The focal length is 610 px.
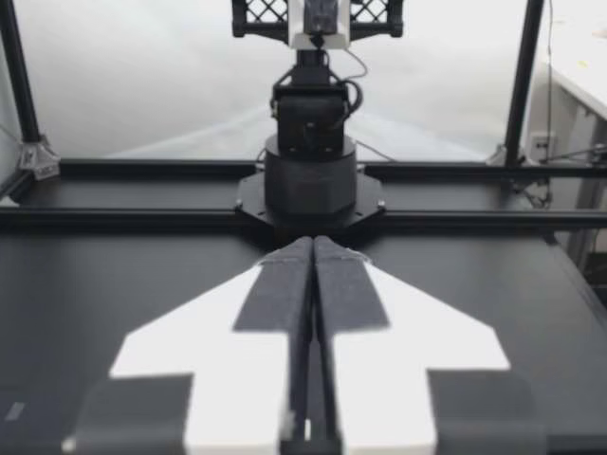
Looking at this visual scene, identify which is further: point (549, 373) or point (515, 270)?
point (515, 270)

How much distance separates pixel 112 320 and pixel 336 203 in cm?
30.5

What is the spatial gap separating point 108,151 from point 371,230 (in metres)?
0.528

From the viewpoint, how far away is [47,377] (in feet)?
1.784

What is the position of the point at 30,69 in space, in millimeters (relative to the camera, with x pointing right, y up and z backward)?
(-466, 247, -963)

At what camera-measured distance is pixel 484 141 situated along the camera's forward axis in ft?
3.396

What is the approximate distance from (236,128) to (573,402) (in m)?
0.727

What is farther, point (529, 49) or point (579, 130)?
point (579, 130)

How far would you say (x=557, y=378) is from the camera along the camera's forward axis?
54.1cm

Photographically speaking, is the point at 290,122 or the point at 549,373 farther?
the point at 290,122

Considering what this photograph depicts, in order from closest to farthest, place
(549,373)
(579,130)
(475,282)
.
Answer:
(549,373), (475,282), (579,130)

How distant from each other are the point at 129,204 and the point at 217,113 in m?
0.270

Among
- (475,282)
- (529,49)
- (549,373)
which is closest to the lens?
(549,373)

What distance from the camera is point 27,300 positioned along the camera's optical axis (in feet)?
2.132

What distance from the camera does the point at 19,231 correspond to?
2.564ft

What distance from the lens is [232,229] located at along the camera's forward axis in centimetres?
78.4

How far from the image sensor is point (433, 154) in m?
1.051

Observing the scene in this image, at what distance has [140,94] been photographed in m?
1.011

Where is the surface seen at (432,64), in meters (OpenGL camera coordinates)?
(0.176, 0.258, -0.978)

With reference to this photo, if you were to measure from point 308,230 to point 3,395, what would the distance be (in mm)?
368

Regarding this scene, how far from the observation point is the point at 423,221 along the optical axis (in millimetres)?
789

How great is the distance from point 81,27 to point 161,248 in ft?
1.420

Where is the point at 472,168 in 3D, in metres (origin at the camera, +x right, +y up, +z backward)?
(0.229, 0.086, -0.926)
